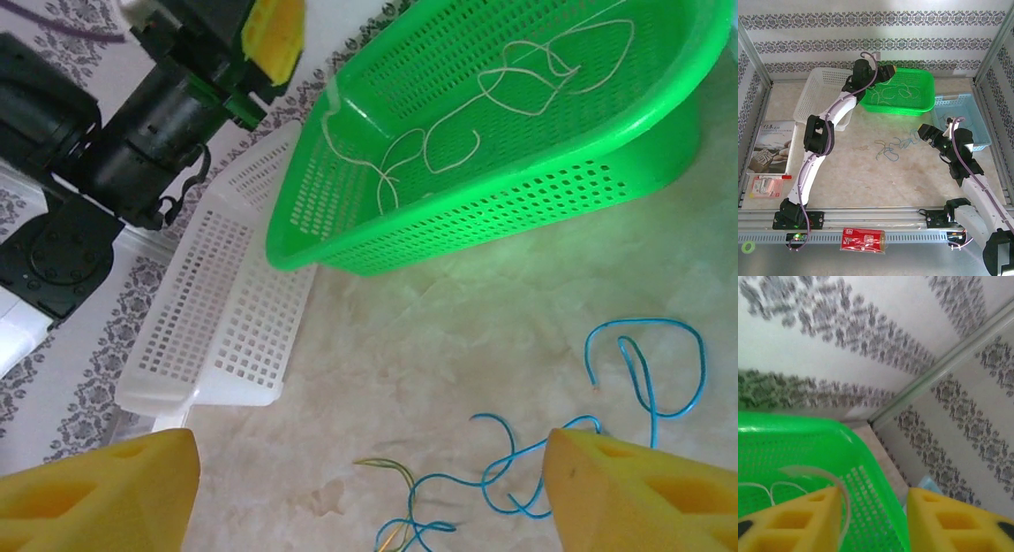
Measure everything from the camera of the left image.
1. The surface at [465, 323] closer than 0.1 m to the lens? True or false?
False
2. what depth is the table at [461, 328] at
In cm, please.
Somewhere near 34.4 cm.
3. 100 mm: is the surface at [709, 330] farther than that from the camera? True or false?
True
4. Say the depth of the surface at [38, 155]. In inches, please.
Somewhere near 11.1 in.
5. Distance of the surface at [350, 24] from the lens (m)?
Around 0.505 m.
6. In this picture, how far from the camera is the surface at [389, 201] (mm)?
Estimated at 486 mm.
